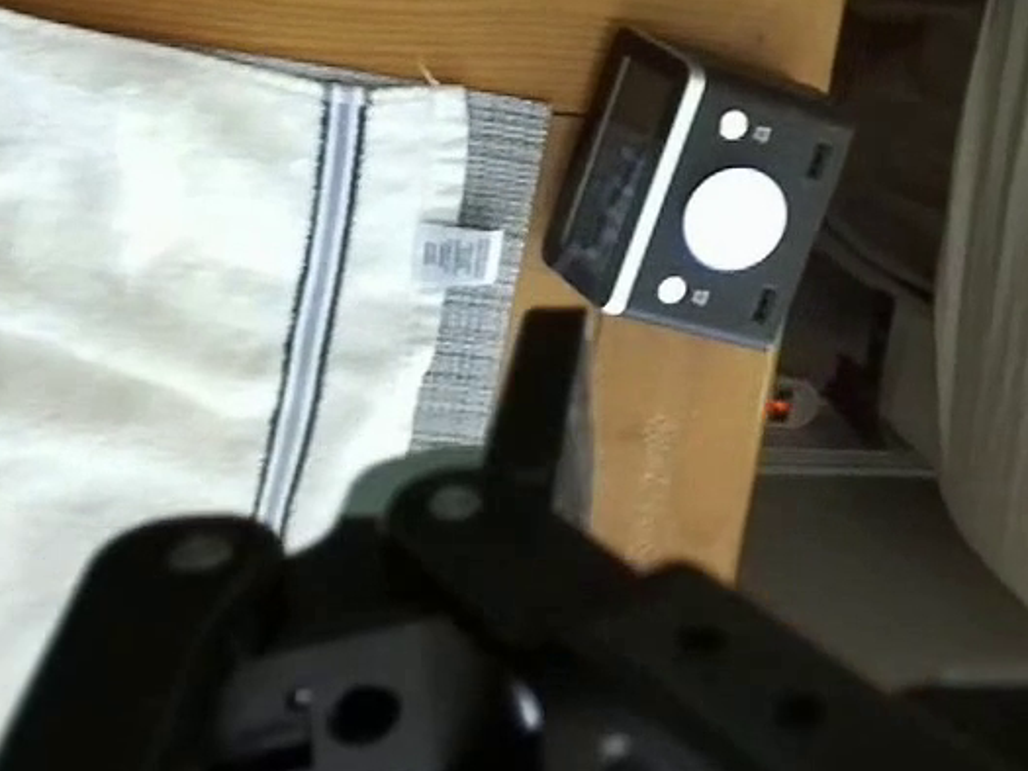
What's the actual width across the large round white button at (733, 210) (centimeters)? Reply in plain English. The large round white button at (733, 210) has a width of 4.0cm.
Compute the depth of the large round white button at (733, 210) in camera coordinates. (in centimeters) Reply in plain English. The range from the camera to the large round white button at (733, 210) is 53.3cm.
